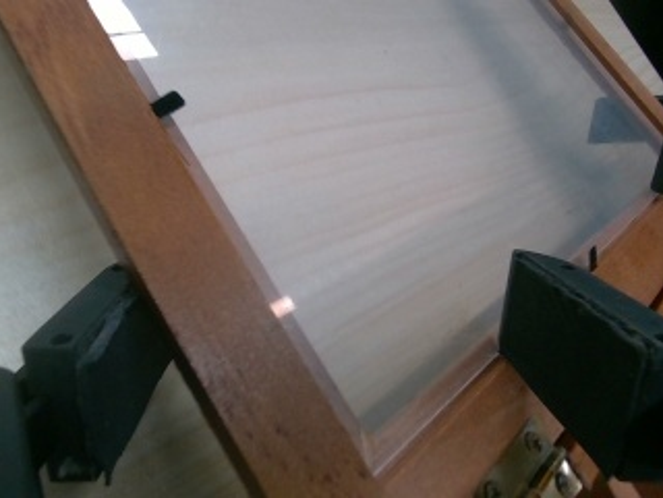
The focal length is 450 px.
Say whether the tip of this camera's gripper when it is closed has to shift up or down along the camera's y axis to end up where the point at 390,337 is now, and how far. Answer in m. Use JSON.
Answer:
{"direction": "down", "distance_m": 0.021}

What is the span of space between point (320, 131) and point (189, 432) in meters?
0.11

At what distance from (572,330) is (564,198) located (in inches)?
7.37

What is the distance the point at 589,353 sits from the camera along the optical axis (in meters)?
0.08

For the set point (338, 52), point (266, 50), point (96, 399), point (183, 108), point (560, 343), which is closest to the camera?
point (96, 399)

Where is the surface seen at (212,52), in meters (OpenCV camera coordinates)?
(-0.040, -0.066, 0.148)

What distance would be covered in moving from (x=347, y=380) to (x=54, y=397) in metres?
0.08

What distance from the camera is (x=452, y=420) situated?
8.8cm

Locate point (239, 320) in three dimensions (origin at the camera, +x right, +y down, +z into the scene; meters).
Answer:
(-0.015, 0.012, 0.073)

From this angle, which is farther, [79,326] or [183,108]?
[183,108]

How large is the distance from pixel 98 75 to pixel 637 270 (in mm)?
168

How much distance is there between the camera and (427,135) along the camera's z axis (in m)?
0.20

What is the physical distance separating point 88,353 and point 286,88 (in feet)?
0.42

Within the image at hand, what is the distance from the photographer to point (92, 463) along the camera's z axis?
6.1 centimetres

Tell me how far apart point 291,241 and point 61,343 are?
0.08 metres

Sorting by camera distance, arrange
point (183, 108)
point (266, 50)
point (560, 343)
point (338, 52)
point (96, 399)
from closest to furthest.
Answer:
point (96, 399), point (560, 343), point (183, 108), point (266, 50), point (338, 52)

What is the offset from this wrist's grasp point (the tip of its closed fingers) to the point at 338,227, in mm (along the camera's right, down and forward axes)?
(3, -15, 38)

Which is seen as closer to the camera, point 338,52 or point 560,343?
point 560,343

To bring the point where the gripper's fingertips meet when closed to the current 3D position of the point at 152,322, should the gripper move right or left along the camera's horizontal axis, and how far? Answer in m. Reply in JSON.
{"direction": "left", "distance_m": 0.030}

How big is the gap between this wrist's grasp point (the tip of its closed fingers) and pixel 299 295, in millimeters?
22

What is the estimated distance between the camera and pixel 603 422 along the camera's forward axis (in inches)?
2.95

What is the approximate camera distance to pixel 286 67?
165 millimetres

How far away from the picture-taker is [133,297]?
0.07 metres

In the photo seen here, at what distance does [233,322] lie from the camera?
72mm

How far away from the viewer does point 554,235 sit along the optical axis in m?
0.23

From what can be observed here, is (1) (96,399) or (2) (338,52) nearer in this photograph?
(1) (96,399)

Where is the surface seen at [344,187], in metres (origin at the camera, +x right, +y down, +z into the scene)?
(0.004, -0.022, 0.160)
